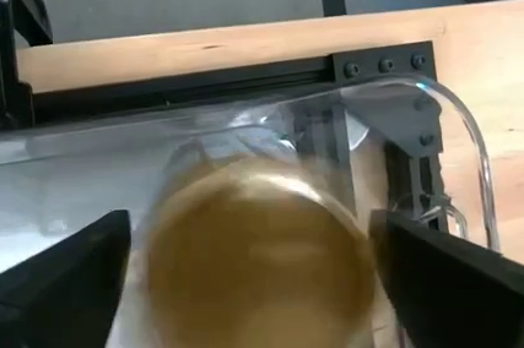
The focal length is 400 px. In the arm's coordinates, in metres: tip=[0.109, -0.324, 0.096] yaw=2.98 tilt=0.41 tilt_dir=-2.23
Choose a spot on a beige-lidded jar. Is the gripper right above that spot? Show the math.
Beige-lidded jar: at (255, 257)
Spot straight below the gripper: (252, 226)
Error right in the picture ≈ 0.001 m
Error up in the picture ≈ -0.008 m
Picture right, in the arm's axes = (cos(yaw), sin(yaw)) = (cos(2.98), sin(2.98)) = (-0.987, 0.161)
Picture up, in the arm's axes = (-sin(yaw), cos(yaw)) = (-0.161, -0.987)
Move = error right · picture right + error up · picture up = 0.001 · (-0.987, 0.161) + (-0.008) · (-0.161, -0.987) = (0.000, 0.008) m
New position = tip + move = (0.109, -0.324) + (0.000, 0.008) = (0.109, -0.316) m
Distance to move = √(0.000² + 0.008²) = 0.008 m
Lined up (within 0.02 m)? 0.008 < 0.02, so yes
